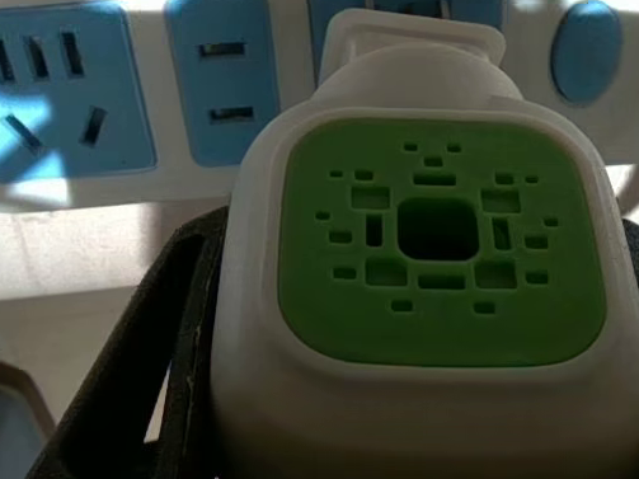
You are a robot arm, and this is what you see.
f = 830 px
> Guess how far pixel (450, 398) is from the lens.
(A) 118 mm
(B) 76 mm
(B) 76 mm
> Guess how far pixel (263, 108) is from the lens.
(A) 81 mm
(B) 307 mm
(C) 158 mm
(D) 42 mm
(C) 158 mm
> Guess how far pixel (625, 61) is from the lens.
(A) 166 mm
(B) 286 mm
(A) 166 mm
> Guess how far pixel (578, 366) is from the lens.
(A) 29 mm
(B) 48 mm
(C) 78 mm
(C) 78 mm
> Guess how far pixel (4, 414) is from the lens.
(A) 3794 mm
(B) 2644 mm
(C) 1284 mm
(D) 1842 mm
(C) 1284 mm
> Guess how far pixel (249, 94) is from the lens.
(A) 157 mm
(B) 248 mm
(A) 157 mm
